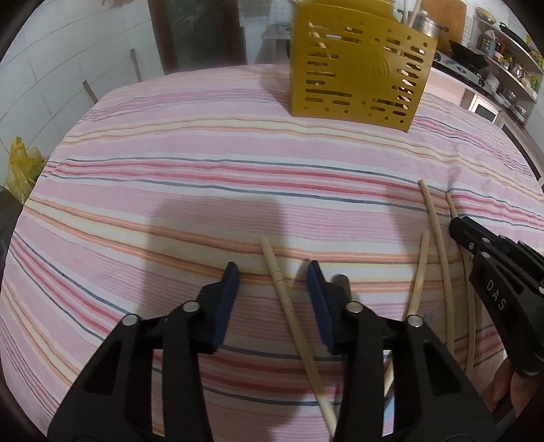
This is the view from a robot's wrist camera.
Input: If I'm looking through this camera, how far away is pixel (343, 177)?
Output: 0.161 m.
Input: Camera-to-mustard-yellow slotted utensil holder at (357, 71) range?
Output: 0.160 m.
Input: Work out how far pixel (204, 191) is from the camera's viewpoint.
Output: 0.155 m.
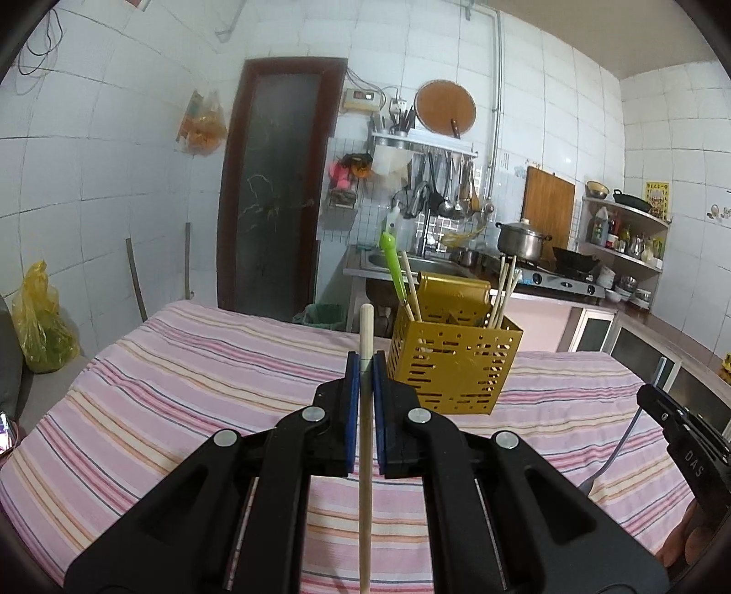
Input: If I'm looking through this camera, how far away is the pale wooden chopstick at (366, 480)?
Output: 0.101 m.
Input: Camera-to-pixel (236, 161) range?
Output: 1.435 m.
Input: Work out how far pixel (551, 267) is from the camera's viewpoint.
Output: 1.376 m.
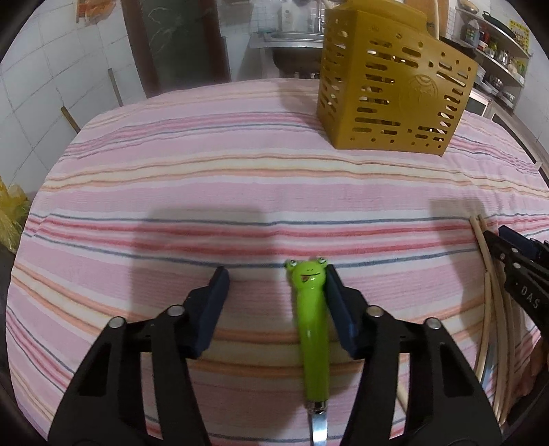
Input: If I'm looking through this camera, how far away is the frog-handled fork at (312, 326)?
Output: 0.095 m.
Input: Camera-to-striped tablecloth at (206, 178) range?
Output: 0.163 m.
Input: Work out how far pixel (127, 100) is from the camera's viewpoint.
Output: 1.148 m.
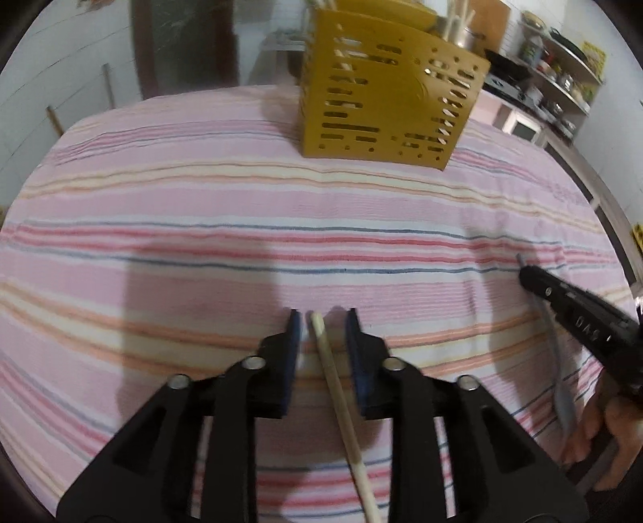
Input: If I'm looking through this camera, how far away is the pale wooden chopstick at (335, 386)?
Output: 0.107 m.
Input: Camera-to-striped cloth at (200, 225) range?
Output: 0.149 m.
Input: Work out how far pixel (126, 218) is from the camera's viewpoint.
Output: 0.143 m.
